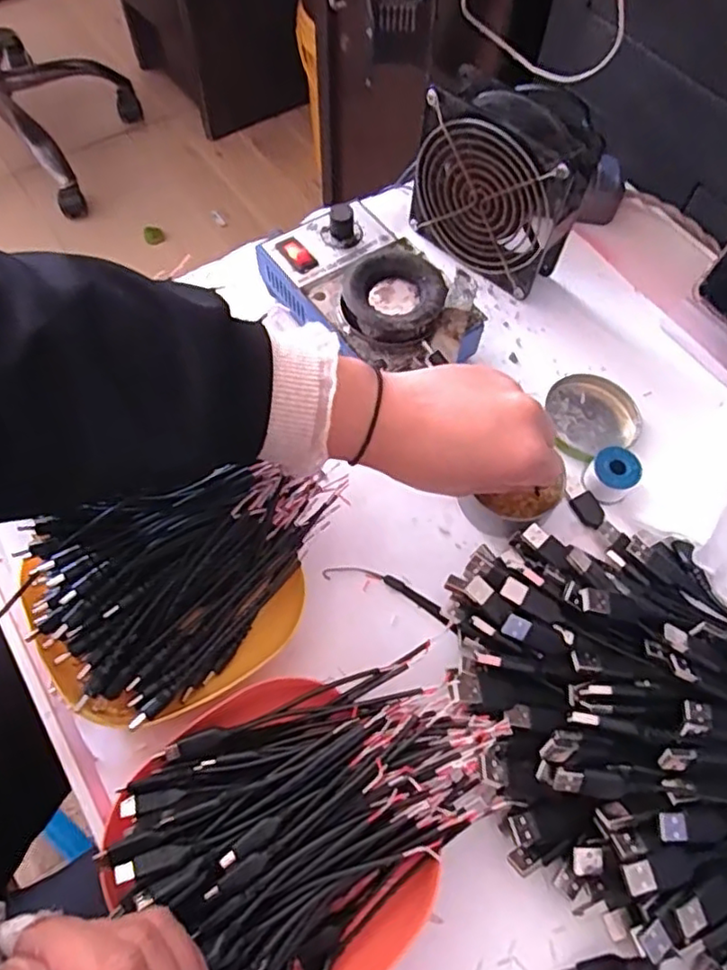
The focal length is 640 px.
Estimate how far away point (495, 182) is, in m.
0.443
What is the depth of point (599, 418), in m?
0.448
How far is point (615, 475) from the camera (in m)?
0.405
